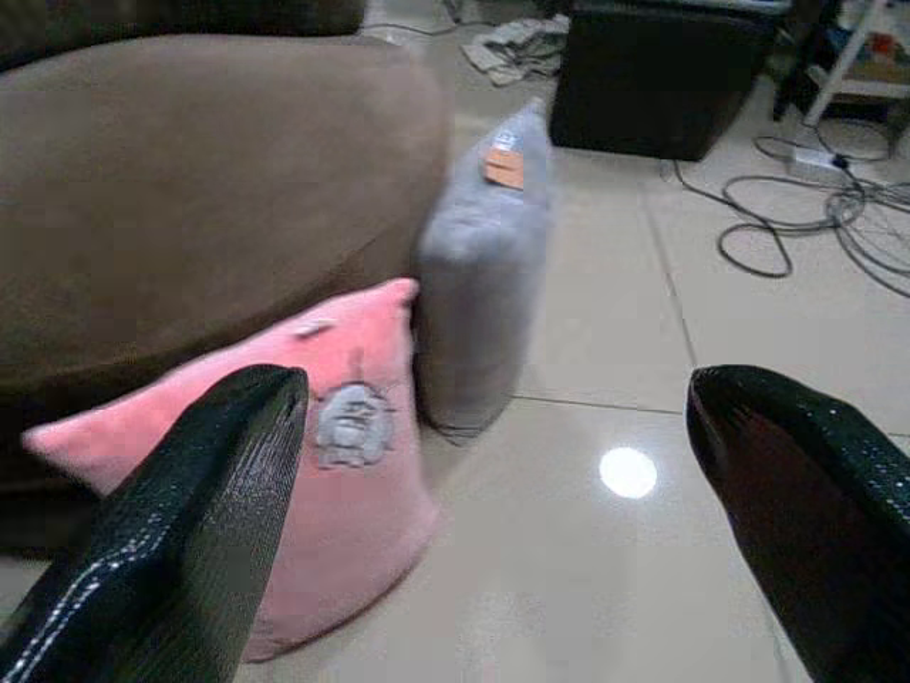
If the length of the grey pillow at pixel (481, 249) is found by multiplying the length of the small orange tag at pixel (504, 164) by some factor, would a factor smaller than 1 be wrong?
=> Yes
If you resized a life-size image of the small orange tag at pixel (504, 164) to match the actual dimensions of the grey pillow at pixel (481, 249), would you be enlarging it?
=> Yes
